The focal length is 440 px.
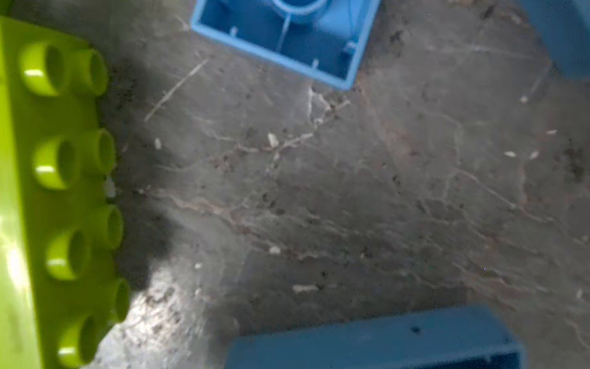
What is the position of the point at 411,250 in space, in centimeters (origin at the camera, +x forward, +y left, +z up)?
(11.2, -3.0, -1.5)

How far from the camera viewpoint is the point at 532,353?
0.116 m

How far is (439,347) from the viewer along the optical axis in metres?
0.094

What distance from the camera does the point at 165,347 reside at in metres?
0.118

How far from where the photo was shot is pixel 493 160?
10.8cm

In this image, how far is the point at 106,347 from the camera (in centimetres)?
11.8

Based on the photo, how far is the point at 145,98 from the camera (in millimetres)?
107

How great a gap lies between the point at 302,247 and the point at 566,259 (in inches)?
2.72

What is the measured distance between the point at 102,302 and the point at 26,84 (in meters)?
0.046

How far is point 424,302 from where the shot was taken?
115mm

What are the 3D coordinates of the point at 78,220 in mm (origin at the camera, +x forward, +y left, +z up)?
(94, 43, -6)

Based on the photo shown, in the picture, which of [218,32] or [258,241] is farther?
[258,241]

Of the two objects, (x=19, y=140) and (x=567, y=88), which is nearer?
(x=19, y=140)

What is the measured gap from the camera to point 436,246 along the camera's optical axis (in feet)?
0.367

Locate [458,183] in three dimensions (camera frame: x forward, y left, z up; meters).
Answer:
(0.109, -0.042, 0.000)

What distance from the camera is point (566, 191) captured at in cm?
10.9

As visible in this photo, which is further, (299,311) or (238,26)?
(299,311)

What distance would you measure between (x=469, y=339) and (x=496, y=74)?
5.9 centimetres

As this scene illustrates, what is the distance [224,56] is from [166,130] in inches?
0.85

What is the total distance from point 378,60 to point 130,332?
0.087 m

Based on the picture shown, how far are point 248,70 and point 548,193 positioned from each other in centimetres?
8.1
